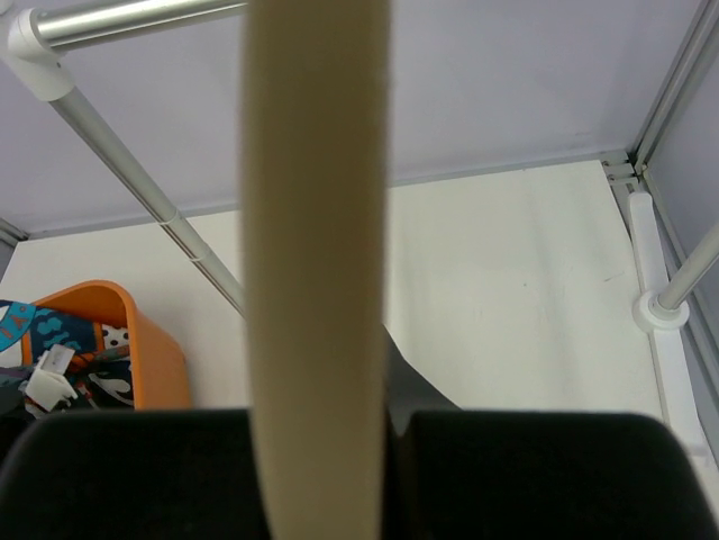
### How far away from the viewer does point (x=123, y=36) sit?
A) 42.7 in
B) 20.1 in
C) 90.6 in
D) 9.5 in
D) 9.5 in

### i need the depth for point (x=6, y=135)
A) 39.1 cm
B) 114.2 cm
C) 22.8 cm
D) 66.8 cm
D) 66.8 cm

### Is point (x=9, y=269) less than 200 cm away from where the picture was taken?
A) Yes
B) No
A) Yes

